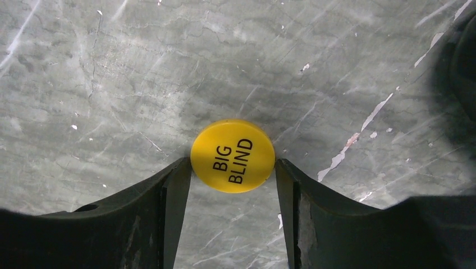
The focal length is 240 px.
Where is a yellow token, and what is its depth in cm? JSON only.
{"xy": [232, 155], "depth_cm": 14.1}
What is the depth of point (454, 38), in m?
0.116
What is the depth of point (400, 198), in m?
0.163
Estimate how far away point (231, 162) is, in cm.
14.3
